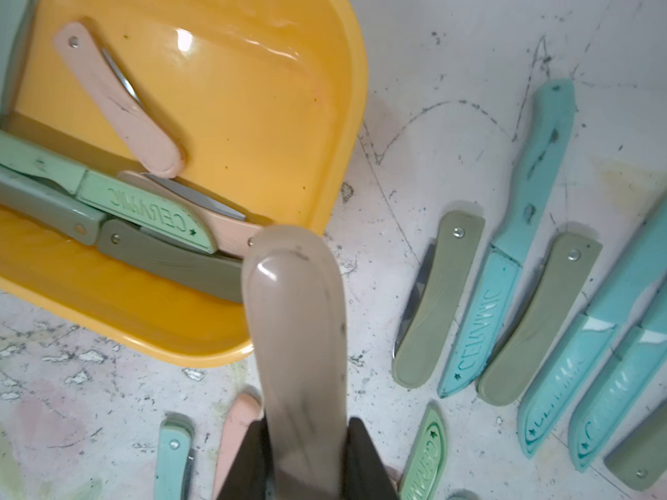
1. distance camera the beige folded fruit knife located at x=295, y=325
Maybe 79 millimetres.
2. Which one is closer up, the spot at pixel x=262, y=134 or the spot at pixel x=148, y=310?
The spot at pixel x=148, y=310 is the nearer one.
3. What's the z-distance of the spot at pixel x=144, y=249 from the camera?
Around 187 millimetres.
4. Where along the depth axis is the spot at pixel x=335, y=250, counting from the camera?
Its depth is about 205 millimetres.
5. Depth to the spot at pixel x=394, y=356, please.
Around 209 millimetres.
